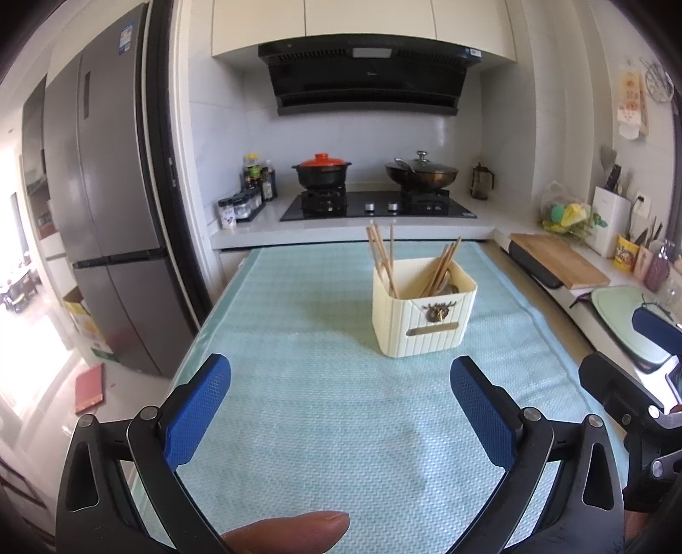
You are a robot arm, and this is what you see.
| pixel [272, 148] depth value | 47.7 inches. |
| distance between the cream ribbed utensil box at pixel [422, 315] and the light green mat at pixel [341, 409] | 7.5 inches. |
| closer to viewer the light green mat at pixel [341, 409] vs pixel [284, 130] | The light green mat at pixel [341, 409]. |
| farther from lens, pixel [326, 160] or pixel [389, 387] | Pixel [326, 160]. |
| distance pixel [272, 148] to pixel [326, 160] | 16.0 inches. |
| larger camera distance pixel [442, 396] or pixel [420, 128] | Pixel [420, 128]. |
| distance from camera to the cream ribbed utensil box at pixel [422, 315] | 15.5 inches. |
